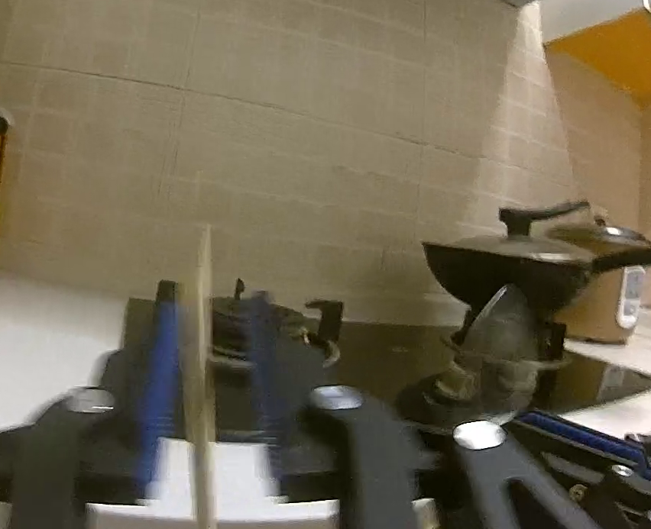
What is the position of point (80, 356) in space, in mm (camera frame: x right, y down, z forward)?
(-221, 93, 389)

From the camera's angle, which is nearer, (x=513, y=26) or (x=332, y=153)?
(x=332, y=153)

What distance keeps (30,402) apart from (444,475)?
0.993ft

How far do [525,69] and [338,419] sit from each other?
3.865 feet

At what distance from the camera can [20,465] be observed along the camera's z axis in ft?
0.188

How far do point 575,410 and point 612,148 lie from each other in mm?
1066

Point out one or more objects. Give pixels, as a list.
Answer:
- wooden chopstick (202, 399)

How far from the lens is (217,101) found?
0.755m

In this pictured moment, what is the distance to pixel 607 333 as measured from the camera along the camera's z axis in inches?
34.17

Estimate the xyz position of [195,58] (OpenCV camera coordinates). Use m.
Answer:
(-0.216, -0.354, 0.730)

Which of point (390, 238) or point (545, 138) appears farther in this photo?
point (545, 138)

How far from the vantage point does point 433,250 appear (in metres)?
0.698

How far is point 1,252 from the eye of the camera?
64.5cm

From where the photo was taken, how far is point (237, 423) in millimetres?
332

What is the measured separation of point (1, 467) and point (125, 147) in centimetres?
73.9

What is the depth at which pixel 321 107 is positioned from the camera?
82.8 centimetres

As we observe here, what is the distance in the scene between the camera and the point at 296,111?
0.811 m

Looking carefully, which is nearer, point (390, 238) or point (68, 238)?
point (68, 238)
